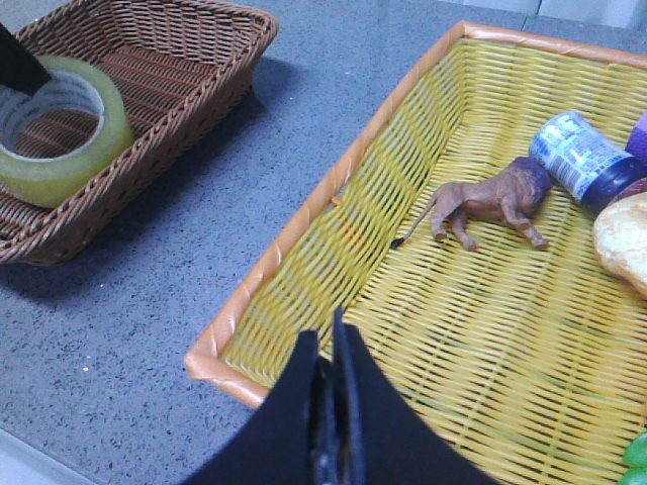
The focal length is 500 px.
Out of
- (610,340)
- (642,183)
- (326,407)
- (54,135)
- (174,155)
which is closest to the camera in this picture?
(326,407)

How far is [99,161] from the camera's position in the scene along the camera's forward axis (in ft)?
1.27

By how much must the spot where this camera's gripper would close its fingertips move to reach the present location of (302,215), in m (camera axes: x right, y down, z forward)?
(-0.014, -0.042, 0.197)

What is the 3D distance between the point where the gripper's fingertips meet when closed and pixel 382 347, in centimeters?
20.5

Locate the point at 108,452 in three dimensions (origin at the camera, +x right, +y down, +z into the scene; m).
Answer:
(-0.122, 0.127, 0.289)

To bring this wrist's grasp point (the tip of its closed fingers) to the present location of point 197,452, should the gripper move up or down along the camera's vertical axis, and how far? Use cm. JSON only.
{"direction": "down", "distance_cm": 9.4}

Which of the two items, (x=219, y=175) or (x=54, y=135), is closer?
(x=219, y=175)

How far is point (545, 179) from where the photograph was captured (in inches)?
14.74

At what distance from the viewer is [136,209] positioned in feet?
1.37

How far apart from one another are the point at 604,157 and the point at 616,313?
0.11 m

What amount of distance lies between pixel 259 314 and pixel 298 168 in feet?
0.65

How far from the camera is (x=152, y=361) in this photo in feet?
1.07

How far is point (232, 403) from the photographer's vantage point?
1.000 feet

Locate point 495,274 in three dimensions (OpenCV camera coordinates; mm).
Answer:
(123, 30, 351)

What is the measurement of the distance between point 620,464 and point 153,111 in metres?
0.46

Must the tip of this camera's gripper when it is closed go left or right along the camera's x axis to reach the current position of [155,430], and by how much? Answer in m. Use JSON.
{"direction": "left", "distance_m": 0.100}

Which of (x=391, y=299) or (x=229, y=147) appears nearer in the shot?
(x=391, y=299)

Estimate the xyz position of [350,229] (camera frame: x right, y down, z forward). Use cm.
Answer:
(2.1, -0.1, 34.2)

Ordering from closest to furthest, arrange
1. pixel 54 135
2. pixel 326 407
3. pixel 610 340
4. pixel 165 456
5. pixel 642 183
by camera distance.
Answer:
pixel 326 407, pixel 165 456, pixel 610 340, pixel 642 183, pixel 54 135

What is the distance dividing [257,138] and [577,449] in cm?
35.0

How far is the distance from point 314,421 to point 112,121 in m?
0.38

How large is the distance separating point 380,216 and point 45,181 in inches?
9.79

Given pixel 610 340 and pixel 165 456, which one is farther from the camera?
pixel 610 340

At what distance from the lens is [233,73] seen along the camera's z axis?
1.413ft

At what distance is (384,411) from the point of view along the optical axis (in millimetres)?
78

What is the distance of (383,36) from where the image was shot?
1.949 feet

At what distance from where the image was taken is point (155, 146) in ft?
1.23
